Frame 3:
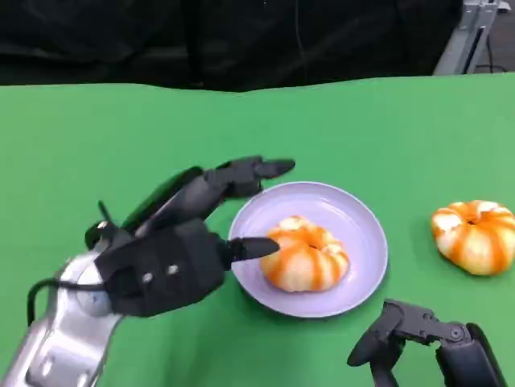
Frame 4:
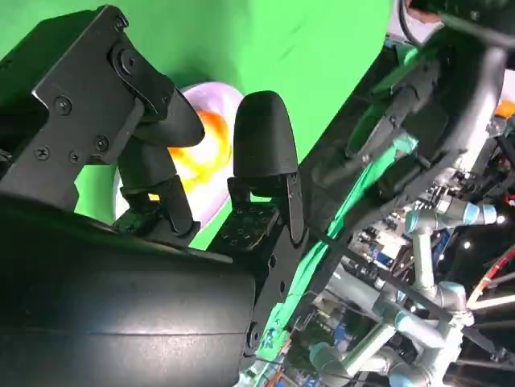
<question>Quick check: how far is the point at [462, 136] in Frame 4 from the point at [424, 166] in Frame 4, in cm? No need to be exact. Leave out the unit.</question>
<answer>3</answer>
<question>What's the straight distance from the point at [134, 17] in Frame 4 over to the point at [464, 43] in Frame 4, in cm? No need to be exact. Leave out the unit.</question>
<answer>20</answer>
